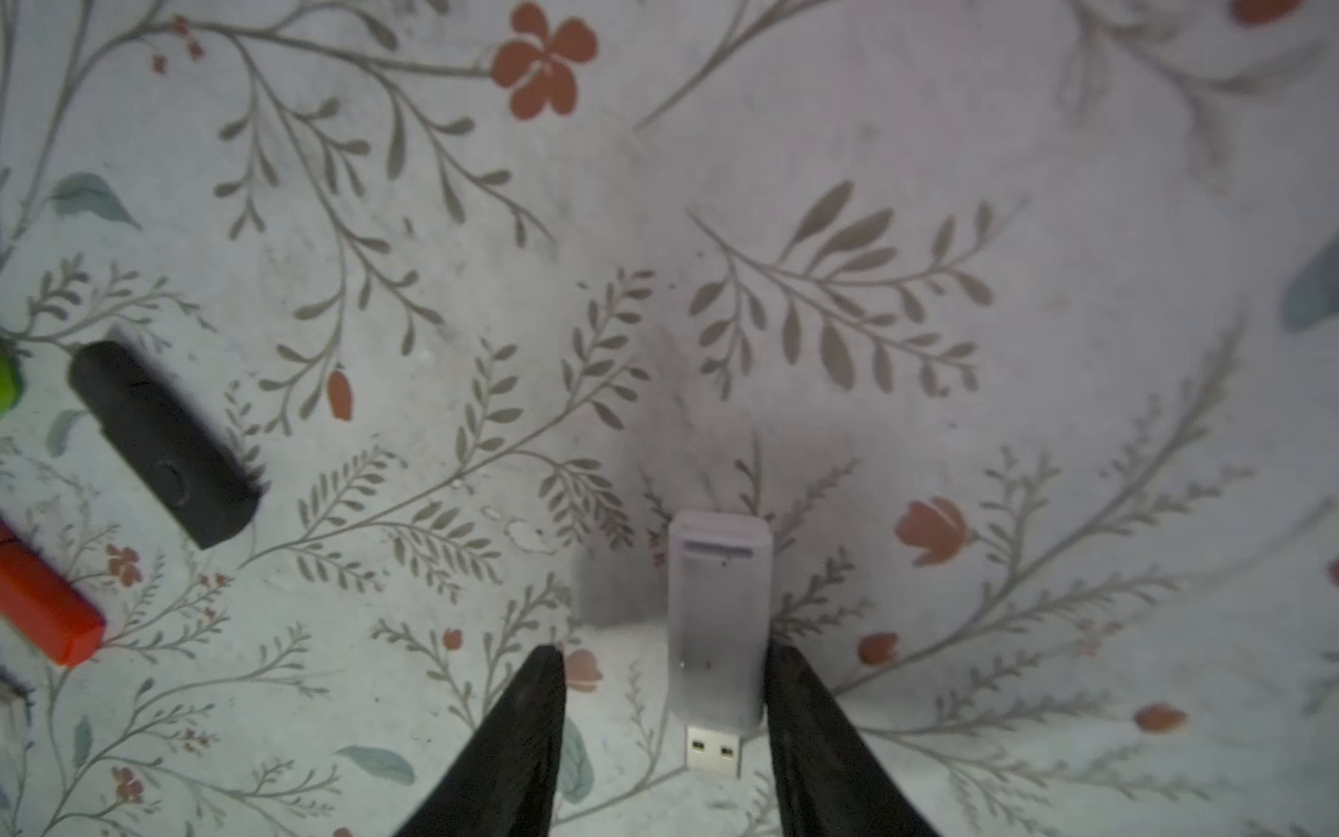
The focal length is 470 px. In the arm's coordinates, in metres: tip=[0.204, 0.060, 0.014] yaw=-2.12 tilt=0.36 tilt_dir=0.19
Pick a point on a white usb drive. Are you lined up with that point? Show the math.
White usb drive: at (717, 623)
Spot straight below the gripper: (667, 676)
Gap right in the picture ≈ 0.010 m
Gap up in the picture ≈ 0.013 m
Picture right, in the arm's axes = (cos(yaw), sin(yaw)) = (cos(-2.12), sin(-2.12)) = (-0.522, -0.853)
Picture up, in the arm's axes = (-sin(yaw), cos(yaw)) = (0.853, -0.522)
Move = gap right × picture right + gap up × picture up = 0.010 × (-0.522, -0.853) + 0.013 × (0.853, -0.522) = (0.006, -0.015) m
Goal = tip + move = (0.204, 0.060) + (0.006, -0.015) = (0.210, 0.045) m
Distance to move = √(0.006² + (-0.015)²) = 0.016 m
Lined up (within 0.02 m)? 0.016 < 0.02, so yes
